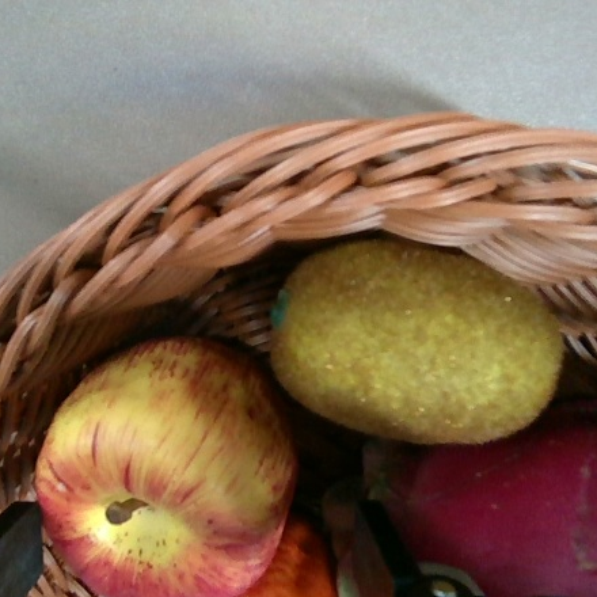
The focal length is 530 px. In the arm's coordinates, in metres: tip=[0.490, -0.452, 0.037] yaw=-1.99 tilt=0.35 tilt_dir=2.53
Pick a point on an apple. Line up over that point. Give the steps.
Apple: pixel (166, 471)
Where the gripper would land: (199, 530)
Offset right in the picture: about -0.001 m
Offset up in the picture: about 0.048 m
Picture right, in the arm's axes = (cos(yaw), sin(yaw)) = (cos(-1.99), sin(-1.99)) = (-0.407, -0.913)
Picture up, in the arm's axes = (-sin(yaw), cos(yaw)) = (0.913, -0.407)
Move = offset right * picture right + offset up * picture up = -0.001 * (-0.407, -0.913) + 0.048 * (0.913, -0.407) = (0.044, -0.019) m
Target = tip + move = (0.490, -0.452) + (0.044, -0.019) = (0.534, -0.471) m
Length of the move = sqrt(0.044^2 + (-0.019)^2) = 0.048 m
Lined up to begin with (within 0.02 m)? 0.048 >= 0.02, so no
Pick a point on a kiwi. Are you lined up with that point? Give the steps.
Kiwi: pixel (407, 342)
Where the gripper would land: (199, 530)
Offset right in the picture: about 0.048 m
Offset up in the picture: about 0.078 m
Picture right, in the arm's axes = (cos(yaw), sin(yaw)) = (cos(-1.99), sin(-1.99)) = (-0.407, -0.913)
Picture up, in the arm's axes = (-sin(yaw), cos(yaw)) = (0.913, -0.407)
Move = offset right * picture right + offset up * picture up = 0.048 * (-0.407, -0.913) + 0.078 * (0.913, -0.407) = (0.052, -0.076) m
Target = tip + move = (0.490, -0.452) + (0.052, -0.076) = (0.542, -0.528) m
Length of the move = sqrt(0.052^2 + (-0.076)^2) = 0.092 m
Lined up (within 0.02 m)? 0.092 >= 0.02, so no
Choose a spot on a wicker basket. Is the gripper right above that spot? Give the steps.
Wicker basket: pixel (190, 251)
Where the gripper would land: (199, 530)
Offset right in the picture: about 0.006 m
Offset up in the picture: about 0.097 m
Picture right, in the arm's axes = (cos(yaw), sin(yaw)) = (cos(-1.99), sin(-1.99)) = (-0.407, -0.913)
Picture up, in the arm's axes = (-sin(yaw), cos(yaw)) = (0.913, -0.407)
Move = offset right * picture right + offset up * picture up = 0.006 * (-0.407, -0.913) + 0.097 * (0.913, -0.407) = (0.086, -0.045) m
Target = tip + move = (0.490, -0.452) + (0.086, -0.045) = (0.576, -0.497) m
Length of the move = sqrt(0.086^2 + (-0.045)^2) = 0.097 m
Lined up (within 0.02 m)? 0.097 >= 0.02, so no
